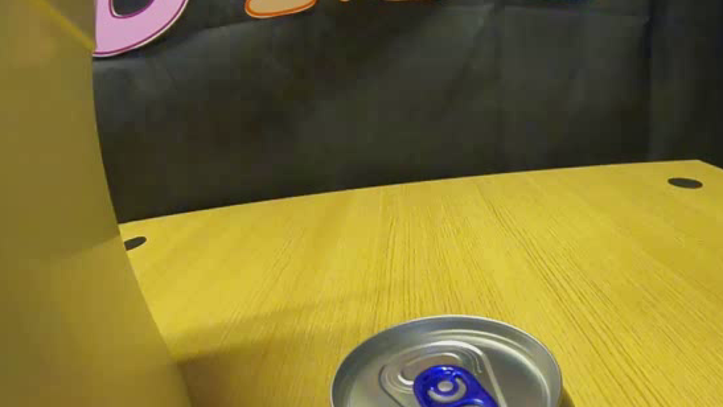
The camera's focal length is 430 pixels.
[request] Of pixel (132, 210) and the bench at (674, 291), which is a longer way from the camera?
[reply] Pixel (132, 210).
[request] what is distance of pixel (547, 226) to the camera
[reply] I'd estimate 40 centimetres.
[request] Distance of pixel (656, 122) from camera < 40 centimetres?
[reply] nope
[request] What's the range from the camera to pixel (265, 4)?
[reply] Somewhere near 58 centimetres.
